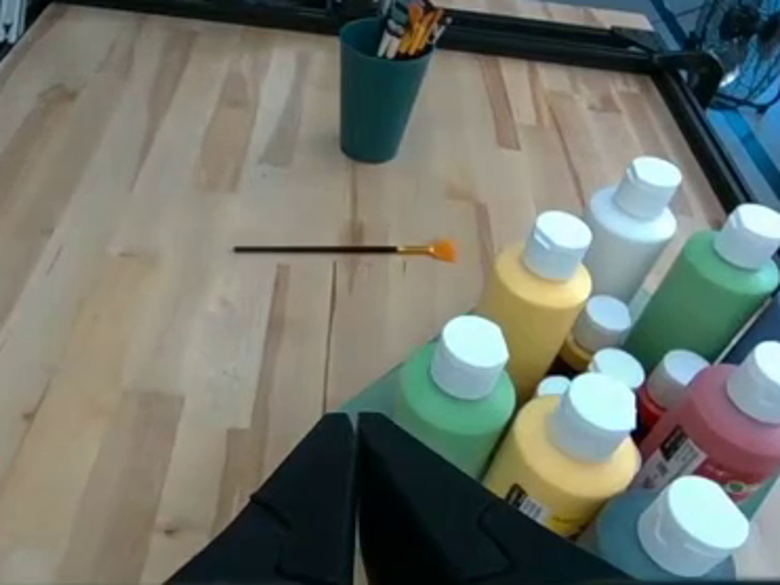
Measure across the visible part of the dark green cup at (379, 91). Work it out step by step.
Actual size ≈ 6.4 cm
Opposite edges: (341, 91), (417, 91)
Apparent size = 417 - 341 = 76 px
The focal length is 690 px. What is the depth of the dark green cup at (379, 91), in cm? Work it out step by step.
Distance from the camera = focal length · actual size / apparent size = 690 · 6.4 / 76 = 58.1 cm
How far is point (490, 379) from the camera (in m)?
0.266
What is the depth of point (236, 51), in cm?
75.6
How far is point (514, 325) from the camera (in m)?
0.341
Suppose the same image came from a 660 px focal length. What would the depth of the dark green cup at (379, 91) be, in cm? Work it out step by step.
Distance from the camera = focal length · actual size / apparent size = 660 · 6.4 / 76 = 55.6 cm
